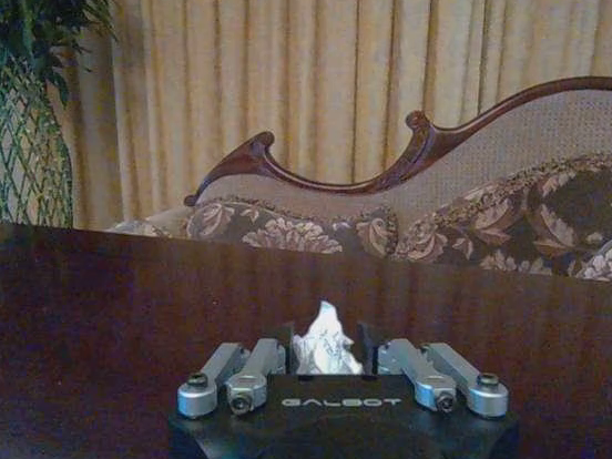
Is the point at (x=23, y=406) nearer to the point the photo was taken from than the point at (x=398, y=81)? yes
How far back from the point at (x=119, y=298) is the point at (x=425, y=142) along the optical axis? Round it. 1.2 metres more distance.
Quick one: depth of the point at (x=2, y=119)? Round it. Around 1.7 metres.
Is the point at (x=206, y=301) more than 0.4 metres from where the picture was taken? no
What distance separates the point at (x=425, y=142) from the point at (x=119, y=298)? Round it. Looks like 1.4 metres.
